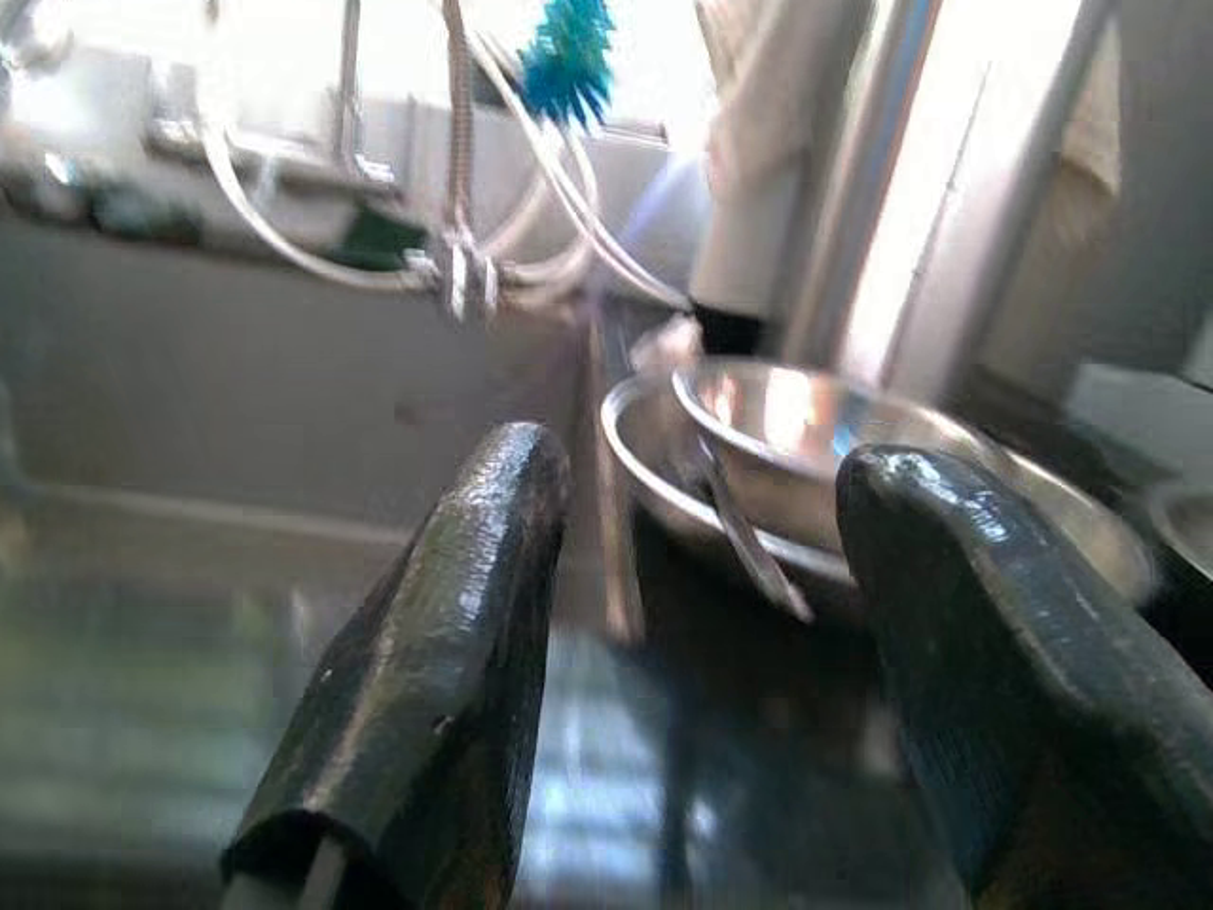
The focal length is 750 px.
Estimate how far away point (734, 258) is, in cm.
50.2
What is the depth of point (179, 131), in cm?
54.7
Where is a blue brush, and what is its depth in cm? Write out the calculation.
Position in the image: (565, 71)
Endpoints: (521, 60), (607, 64)
Apparent size = √((607 − 521)² + (64 − 60)²) = 86 px
True size ≈ 5.1 cm
Distance = focal length × true size ÷ apparent size = 750 × 5.1 ÷ 86 = 44.5 cm
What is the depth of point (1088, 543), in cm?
24.7
